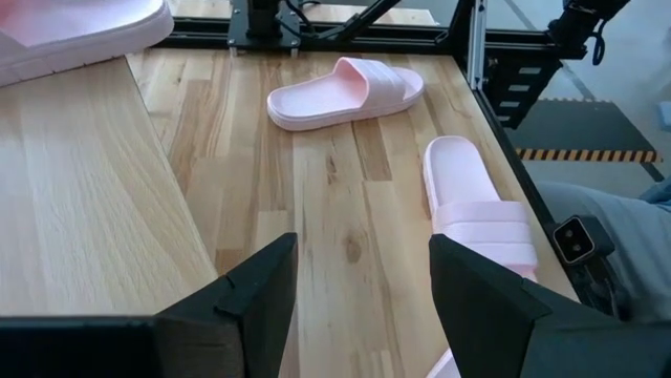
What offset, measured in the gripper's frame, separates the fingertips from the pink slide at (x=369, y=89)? right: 0.034 m, up: 0.027 m, forward: 0.411 m
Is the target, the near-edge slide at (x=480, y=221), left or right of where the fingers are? right
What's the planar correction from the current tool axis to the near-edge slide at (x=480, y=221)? right: 0.143 m, down: 0.099 m
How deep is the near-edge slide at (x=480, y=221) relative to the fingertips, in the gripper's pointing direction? around 0.237 m
